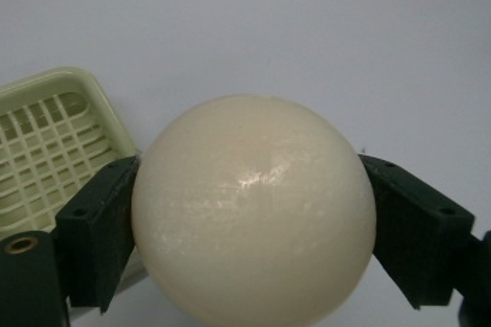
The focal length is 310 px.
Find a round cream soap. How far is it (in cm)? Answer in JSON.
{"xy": [253, 205], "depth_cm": 6.9}
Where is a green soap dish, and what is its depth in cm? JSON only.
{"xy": [30, 135], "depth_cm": 17.5}
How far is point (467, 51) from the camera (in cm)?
27.0
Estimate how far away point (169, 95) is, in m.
0.217
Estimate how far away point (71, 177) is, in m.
0.164
